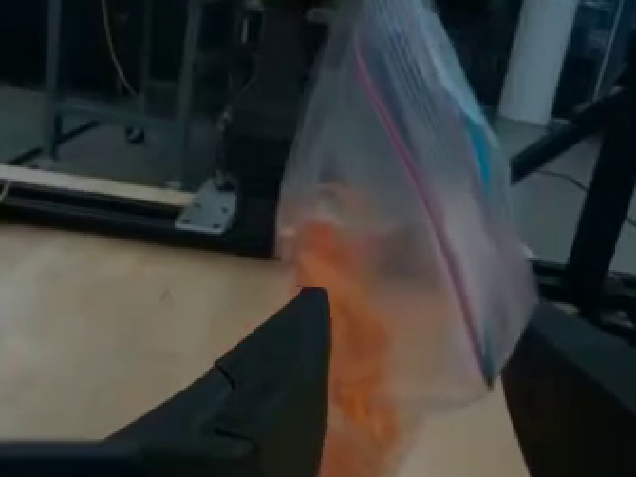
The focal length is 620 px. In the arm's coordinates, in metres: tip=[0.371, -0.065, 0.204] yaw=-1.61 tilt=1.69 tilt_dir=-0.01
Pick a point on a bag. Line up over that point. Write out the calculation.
Bag: at (407, 223)
Where the gripper would land: (421, 316)
Offset right in the picture: about -0.005 m
Offset up in the picture: about 0.003 m
Picture right, in the arm's axes = (cos(yaw), sin(yaw)) = (cos(-1.61), sin(-1.61)) = (-0.039, -0.999)
Picture up, in the arm's axes = (-sin(yaw), cos(yaw)) = (0.999, -0.039)
Move = offset right * picture right + offset up * picture up = -0.005 * (-0.039, -0.999) + 0.003 * (0.999, -0.039) = (0.003, 0.005) m
Goal = tip + move = (0.371, -0.065) + (0.003, 0.005) = (0.374, -0.060) m
Length of the move = sqrt(0.003^2 + 0.005^2) = 0.006 m
Already lined up (within 0.02 m)? 0.006 < 0.02, so yes
